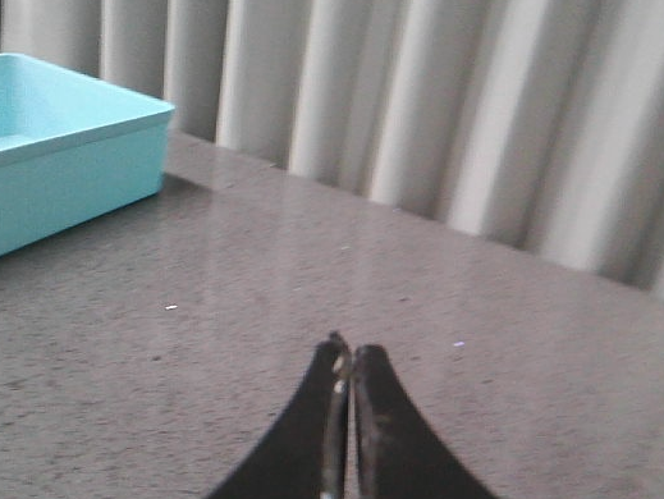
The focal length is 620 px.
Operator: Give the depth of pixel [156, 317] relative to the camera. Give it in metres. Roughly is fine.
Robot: It's about 0.51 metres away.
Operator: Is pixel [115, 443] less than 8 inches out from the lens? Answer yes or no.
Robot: No
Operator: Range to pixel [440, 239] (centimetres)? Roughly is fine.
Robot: Estimated at 73 centimetres.
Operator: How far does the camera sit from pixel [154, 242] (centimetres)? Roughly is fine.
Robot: Pixel [154, 242] sits about 62 centimetres away.
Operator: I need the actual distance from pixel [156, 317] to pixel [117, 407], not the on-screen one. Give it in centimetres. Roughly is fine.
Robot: They're about 10 centimetres apart.
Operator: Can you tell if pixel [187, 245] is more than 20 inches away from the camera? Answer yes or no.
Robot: Yes
